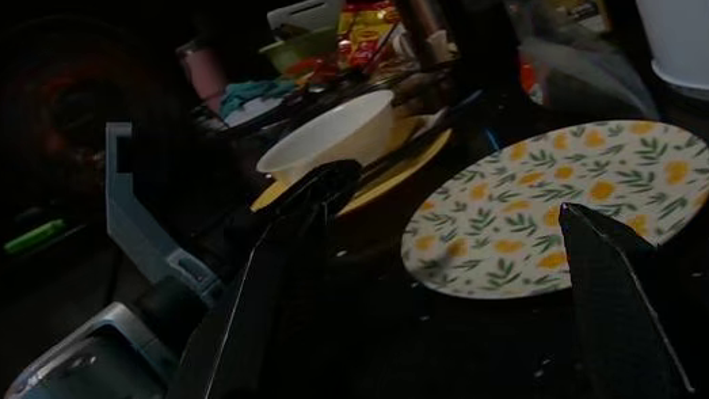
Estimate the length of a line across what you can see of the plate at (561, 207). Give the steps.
True span ≈ 18.8 cm
Edge pixels: (411, 273), (705, 144)
Span in pixels = sqrt((705 - 411)^2 + (273 - 144)^2) = 321 px
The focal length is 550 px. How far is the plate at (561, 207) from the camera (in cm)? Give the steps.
Depth = focal length * true span / span in pixels = 550 * 18.8 / 321 = 32.2 cm
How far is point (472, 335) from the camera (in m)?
0.272
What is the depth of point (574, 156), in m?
0.389
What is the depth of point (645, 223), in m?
0.285
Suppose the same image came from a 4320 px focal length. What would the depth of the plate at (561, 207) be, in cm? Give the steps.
Depth = focal length * true span / span in pixels = 4320 * 18.8 / 321 = 253.0 cm
